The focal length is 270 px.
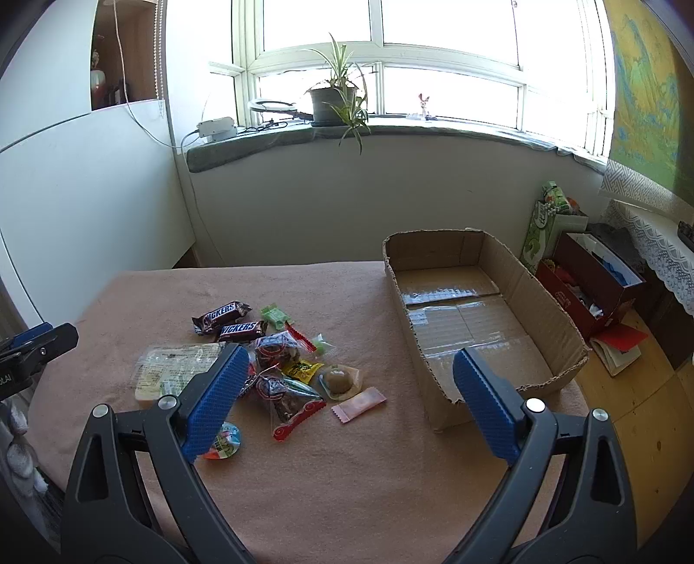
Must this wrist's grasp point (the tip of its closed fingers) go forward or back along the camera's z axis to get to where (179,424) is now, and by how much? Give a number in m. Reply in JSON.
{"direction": "back", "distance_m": 0.071}

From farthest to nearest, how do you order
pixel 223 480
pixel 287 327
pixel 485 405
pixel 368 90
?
pixel 368 90, pixel 287 327, pixel 223 480, pixel 485 405

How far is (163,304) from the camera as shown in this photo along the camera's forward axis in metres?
0.363

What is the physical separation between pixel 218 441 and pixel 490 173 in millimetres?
881

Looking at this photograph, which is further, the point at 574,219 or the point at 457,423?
the point at 574,219

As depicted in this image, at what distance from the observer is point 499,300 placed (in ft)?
1.076

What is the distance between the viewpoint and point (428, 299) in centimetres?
34.1

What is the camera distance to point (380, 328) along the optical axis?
1.029ft

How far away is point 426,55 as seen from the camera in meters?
1.030

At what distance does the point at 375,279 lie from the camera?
391mm

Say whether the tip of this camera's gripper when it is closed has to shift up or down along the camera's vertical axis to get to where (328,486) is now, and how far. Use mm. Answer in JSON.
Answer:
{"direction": "down", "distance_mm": 135}

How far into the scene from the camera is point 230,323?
32.1cm

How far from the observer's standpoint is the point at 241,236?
0.823 metres

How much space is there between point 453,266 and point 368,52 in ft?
4.296

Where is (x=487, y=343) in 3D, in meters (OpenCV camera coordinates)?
(0.161, 0.081, 0.274)

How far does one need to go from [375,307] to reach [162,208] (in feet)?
2.337

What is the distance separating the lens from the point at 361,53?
3.419 feet

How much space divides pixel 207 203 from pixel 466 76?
4.822ft

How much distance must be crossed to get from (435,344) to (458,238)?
178mm

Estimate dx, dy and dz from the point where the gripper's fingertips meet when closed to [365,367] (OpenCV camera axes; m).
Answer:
(0.017, 0.062, 0.138)

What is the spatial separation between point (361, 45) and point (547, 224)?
4.052 feet

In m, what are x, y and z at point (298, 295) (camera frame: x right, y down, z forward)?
(-0.072, 0.031, 0.373)

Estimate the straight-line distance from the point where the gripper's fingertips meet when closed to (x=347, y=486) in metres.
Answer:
0.137

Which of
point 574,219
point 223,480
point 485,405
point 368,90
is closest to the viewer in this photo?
point 485,405

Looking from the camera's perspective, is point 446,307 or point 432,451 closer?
point 432,451

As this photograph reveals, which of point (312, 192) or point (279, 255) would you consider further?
point (279, 255)

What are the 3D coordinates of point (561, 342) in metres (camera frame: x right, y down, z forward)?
(0.229, 0.075, 0.213)
